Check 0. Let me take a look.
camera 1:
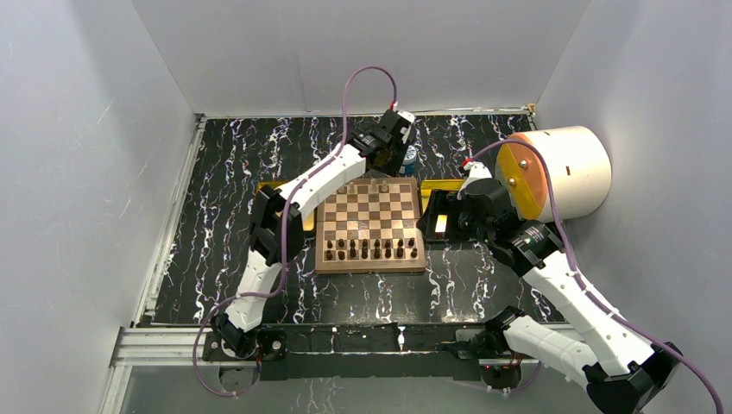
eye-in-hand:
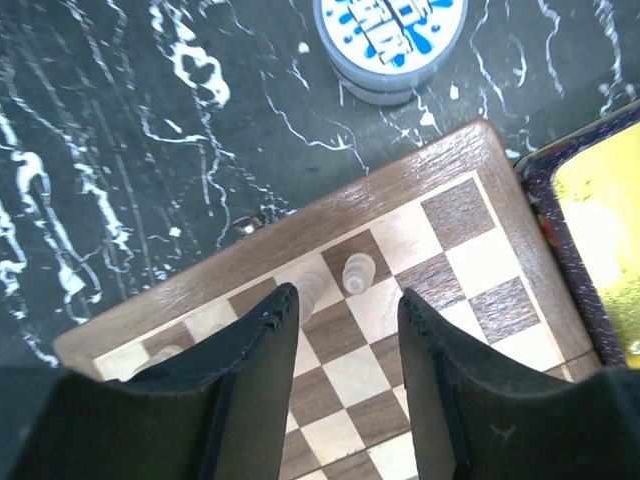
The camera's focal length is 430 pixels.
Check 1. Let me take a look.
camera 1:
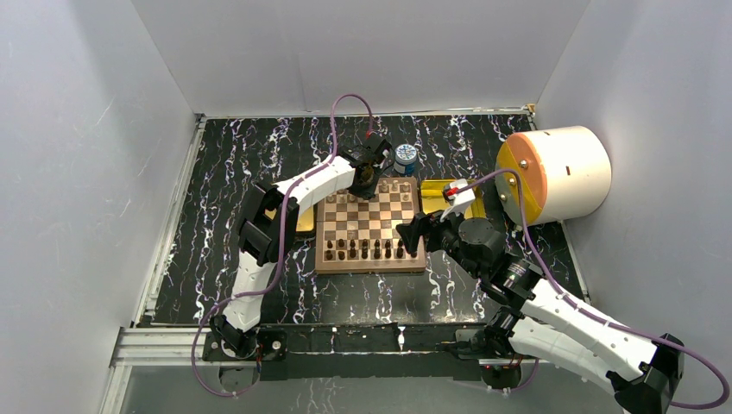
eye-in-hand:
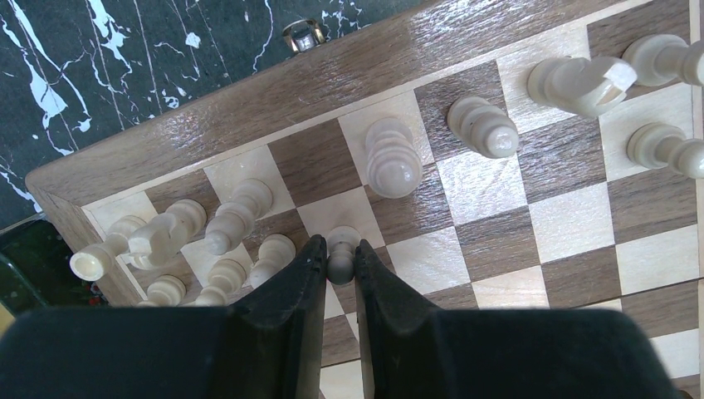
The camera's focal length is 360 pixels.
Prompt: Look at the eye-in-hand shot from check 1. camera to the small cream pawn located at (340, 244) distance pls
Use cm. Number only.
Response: 14

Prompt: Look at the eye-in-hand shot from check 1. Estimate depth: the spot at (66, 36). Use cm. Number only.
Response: 16

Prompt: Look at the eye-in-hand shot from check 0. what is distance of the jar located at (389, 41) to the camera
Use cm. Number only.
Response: 18

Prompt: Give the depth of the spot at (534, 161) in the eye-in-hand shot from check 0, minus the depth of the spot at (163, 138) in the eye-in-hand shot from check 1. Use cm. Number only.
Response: 7

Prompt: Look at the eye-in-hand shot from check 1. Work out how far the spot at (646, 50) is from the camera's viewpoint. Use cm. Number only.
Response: 12

